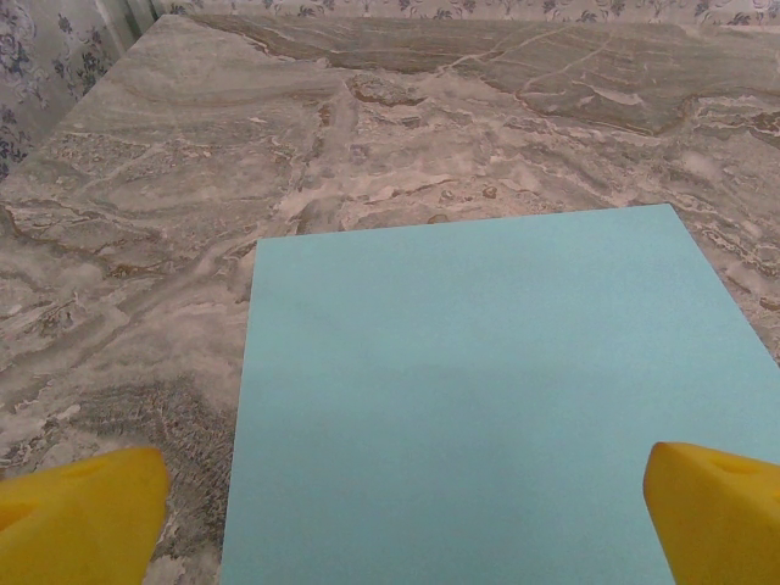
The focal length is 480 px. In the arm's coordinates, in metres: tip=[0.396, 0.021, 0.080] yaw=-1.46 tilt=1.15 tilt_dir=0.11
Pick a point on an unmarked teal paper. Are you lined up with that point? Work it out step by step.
Unmarked teal paper: pixel (461, 389)
Where the gripper would land if it went straight down: (405, 549)
Offset right in the image: about 0.021 m
Offset up in the image: about 0.052 m
Image right, in the arm's axes = (cos(yaw), sin(yaw)) = (cos(-1.46), sin(-1.46)) = (0.111, -0.994)
Image up, in the arm's axes = (-sin(yaw), cos(yaw)) = (0.994, 0.111)
Move = offset right * image right + offset up * image up = 0.021 * (0.111, -0.994) + 0.052 * (0.994, 0.111) = (0.054, -0.015) m
Goal = tip + move = (0.396, 0.021) + (0.054, -0.015) = (0.450, 0.006) m
Length of the move = sqrt(0.054^2 + (-0.015)^2) = 0.056 m
Lined up (within 0.02 m)? 0.056 >= 0.02, so no
